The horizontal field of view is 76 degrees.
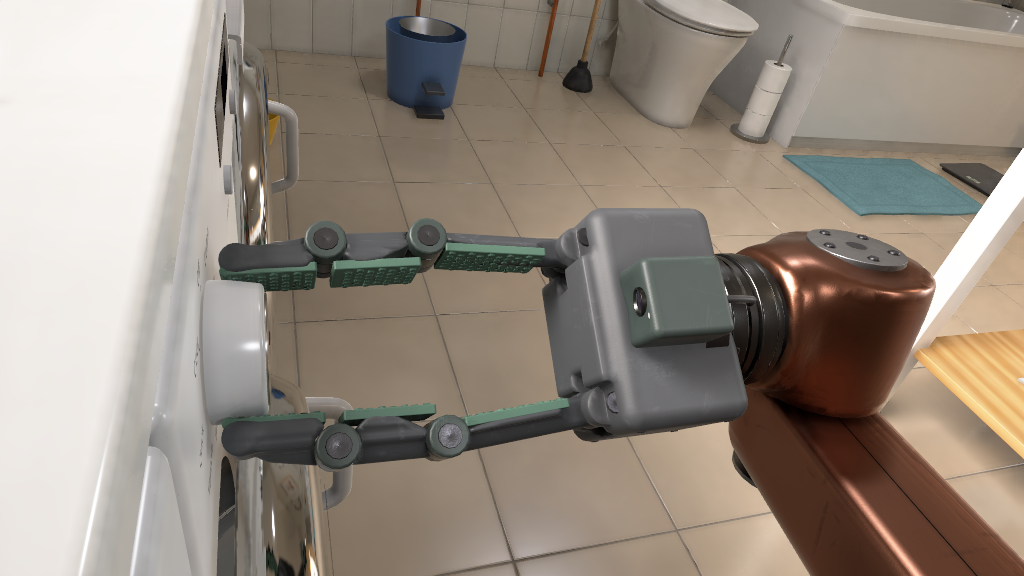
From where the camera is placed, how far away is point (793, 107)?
269.7 cm

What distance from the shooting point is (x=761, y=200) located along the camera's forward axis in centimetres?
229.6

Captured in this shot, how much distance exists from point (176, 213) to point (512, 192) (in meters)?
1.85

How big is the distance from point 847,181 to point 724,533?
1.89 metres

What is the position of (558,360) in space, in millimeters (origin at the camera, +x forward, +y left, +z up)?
(299, -21, -33)

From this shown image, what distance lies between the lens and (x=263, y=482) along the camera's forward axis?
12.73 inches

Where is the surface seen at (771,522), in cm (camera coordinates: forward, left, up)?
(119.5, -47.1, -42.6)

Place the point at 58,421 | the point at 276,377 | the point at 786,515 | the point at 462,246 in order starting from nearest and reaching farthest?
1. the point at 58,421
2. the point at 462,246
3. the point at 786,515
4. the point at 276,377

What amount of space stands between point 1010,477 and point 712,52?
1664 mm

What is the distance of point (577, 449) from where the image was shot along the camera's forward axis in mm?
1249

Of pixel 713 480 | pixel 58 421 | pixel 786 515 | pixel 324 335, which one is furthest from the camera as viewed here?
pixel 324 335

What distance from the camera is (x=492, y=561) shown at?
3.398ft

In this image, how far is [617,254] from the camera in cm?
27.1

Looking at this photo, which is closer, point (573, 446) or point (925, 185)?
point (573, 446)

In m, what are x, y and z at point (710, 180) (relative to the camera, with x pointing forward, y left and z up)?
(2.354, -0.710, 0.384)

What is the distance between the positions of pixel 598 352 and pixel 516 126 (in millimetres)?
2250

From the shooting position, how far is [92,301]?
0.14m

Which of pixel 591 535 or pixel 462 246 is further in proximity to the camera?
pixel 591 535

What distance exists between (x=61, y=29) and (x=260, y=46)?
8.476 feet

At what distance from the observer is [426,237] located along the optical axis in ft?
0.87

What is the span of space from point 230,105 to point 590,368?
0.31 meters

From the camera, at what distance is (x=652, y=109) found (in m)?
2.69

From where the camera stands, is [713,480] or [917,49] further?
[917,49]
